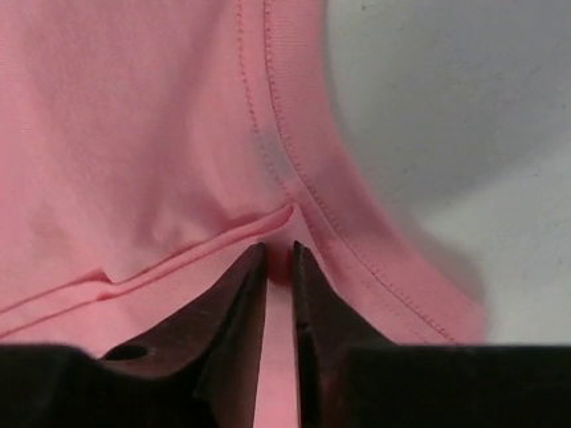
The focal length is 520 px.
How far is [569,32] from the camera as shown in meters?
0.14

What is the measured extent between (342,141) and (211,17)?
0.05 m

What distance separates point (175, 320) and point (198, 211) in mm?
62

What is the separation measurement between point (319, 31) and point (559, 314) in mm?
126

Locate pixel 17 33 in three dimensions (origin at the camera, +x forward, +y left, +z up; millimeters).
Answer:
(122, 63, 43)

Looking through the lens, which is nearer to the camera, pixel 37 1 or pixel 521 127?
pixel 37 1

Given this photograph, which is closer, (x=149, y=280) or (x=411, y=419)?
(x=411, y=419)

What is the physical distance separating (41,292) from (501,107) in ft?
0.49

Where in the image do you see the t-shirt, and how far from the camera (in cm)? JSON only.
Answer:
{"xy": [61, 78], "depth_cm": 12.7}

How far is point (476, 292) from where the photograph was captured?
0.17 meters

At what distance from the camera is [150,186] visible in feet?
0.47

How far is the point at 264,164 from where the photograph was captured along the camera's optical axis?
151 mm

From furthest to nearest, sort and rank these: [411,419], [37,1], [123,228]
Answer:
1. [123,228]
2. [37,1]
3. [411,419]

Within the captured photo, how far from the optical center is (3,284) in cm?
16.5

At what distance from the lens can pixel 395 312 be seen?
0.17 meters

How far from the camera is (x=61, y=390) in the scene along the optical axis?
0.04 m

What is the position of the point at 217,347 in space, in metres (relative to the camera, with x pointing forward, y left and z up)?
(0.091, 0.012, -0.023)

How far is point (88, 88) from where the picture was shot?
0.422ft
